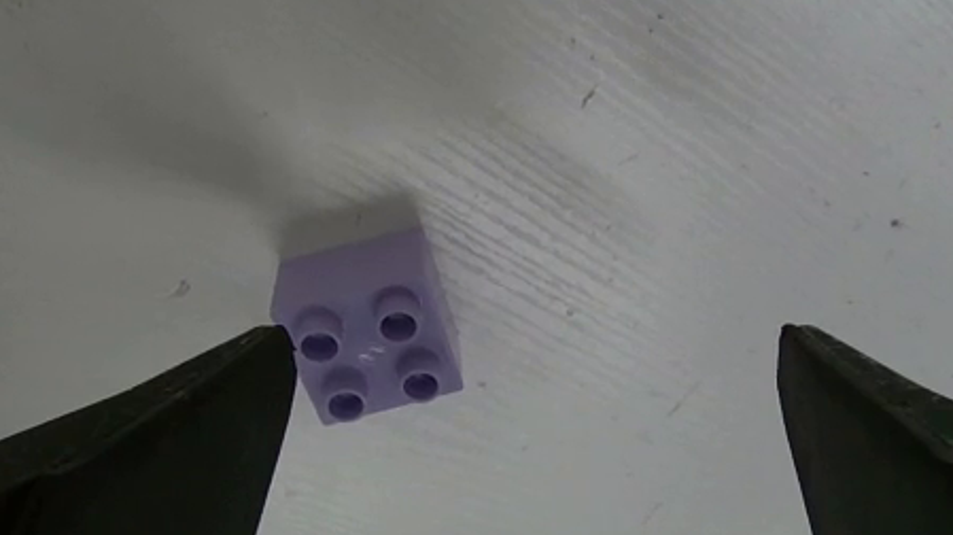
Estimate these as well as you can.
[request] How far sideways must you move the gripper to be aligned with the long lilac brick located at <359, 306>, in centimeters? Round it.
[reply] left 3
